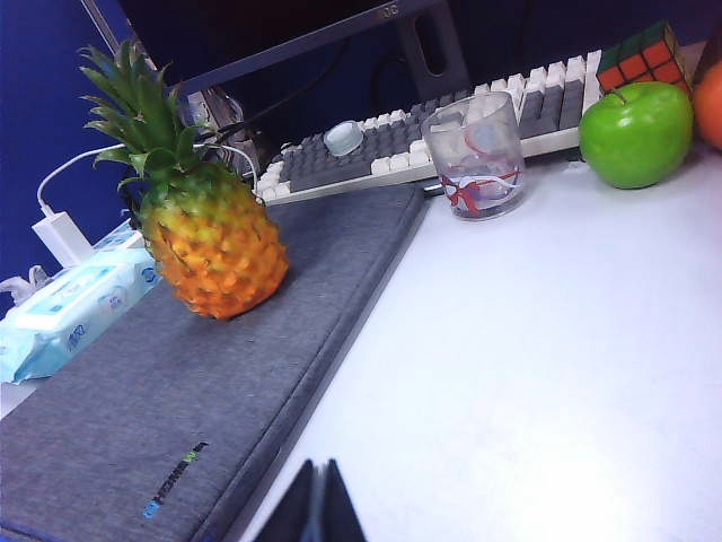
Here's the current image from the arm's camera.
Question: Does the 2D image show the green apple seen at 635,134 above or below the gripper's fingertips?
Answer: In the 2D image, the green apple seen at 635,134 is above the gripper's fingertips.

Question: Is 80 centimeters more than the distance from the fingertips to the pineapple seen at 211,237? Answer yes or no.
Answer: yes

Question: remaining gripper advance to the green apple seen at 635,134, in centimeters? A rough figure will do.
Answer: Around 32 centimeters to go.

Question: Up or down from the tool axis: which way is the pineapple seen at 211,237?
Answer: For pointing at the pineapple seen at 211,237, the required vertical shift in the end effector's frame is down.

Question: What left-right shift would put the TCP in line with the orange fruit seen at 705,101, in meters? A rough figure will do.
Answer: 0.25 meters to the right, more or less.

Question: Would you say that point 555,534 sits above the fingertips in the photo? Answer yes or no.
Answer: No.

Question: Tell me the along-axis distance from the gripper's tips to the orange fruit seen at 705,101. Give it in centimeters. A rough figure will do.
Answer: Still 33 centimeters.

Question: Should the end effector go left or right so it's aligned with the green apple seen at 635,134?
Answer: Right.

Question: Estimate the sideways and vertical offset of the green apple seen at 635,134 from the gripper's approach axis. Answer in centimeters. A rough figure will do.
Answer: Move 20 centimeters to the right and 3 centimeters down.

